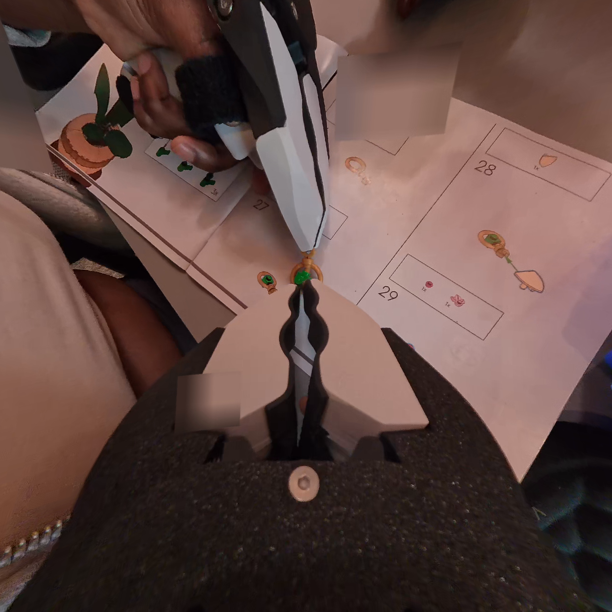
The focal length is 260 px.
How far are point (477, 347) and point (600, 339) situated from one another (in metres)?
0.05

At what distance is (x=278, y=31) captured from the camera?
106mm

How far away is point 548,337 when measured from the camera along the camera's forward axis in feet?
0.40

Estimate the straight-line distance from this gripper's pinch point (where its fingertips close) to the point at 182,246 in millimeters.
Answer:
90

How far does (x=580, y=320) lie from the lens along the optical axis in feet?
0.39

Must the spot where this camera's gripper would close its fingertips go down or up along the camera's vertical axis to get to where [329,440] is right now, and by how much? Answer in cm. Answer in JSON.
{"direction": "down", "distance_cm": 7.9}

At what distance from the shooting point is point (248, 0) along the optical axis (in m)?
0.09

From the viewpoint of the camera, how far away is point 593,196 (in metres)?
0.13

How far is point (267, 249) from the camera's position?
15.8 cm

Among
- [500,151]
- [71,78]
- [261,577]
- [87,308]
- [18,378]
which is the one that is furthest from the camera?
[71,78]

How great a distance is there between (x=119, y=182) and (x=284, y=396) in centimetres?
21.4

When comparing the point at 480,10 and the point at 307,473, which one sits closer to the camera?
the point at 307,473

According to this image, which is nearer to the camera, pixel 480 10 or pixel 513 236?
pixel 513 236

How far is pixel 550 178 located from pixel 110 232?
300mm

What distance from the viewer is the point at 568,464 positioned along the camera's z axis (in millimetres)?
98

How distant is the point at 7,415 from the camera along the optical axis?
10.5 centimetres

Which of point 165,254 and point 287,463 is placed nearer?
point 287,463

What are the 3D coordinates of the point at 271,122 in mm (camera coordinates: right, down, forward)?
(-14, -74, 103)

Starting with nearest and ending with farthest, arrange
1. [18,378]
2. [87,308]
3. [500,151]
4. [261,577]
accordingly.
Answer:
1. [261,577]
2. [18,378]
3. [500,151]
4. [87,308]

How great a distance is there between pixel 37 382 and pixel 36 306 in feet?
0.13

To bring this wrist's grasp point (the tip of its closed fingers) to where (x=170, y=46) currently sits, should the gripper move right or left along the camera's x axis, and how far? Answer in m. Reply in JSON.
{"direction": "left", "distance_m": 0.065}

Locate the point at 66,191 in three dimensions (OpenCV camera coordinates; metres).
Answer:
(-0.186, -0.089, 0.199)

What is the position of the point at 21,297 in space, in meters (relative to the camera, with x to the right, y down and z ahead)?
(-0.142, -0.004, 0.129)

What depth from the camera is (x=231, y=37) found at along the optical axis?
0.09 meters

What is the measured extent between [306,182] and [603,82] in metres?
0.17

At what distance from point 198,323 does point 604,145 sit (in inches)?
9.35

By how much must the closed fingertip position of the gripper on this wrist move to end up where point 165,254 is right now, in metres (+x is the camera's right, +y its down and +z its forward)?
(-0.092, -0.024, 0.029)
